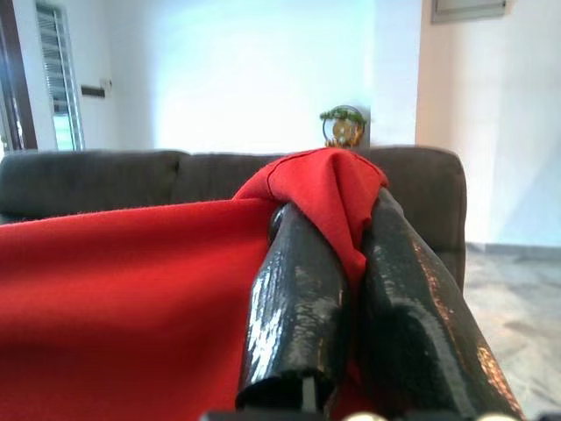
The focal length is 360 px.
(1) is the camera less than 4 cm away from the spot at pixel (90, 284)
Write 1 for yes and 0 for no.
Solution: 0
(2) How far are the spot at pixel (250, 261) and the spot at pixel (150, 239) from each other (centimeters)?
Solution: Approx. 2.5 cm.
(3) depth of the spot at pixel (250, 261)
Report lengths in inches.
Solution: Approx. 3.4 in.
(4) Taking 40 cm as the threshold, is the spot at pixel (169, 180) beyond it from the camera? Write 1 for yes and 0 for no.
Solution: 1
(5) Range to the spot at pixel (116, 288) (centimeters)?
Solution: Approx. 8.1 cm.
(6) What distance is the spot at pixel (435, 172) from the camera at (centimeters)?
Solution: Approx. 80.2 cm.
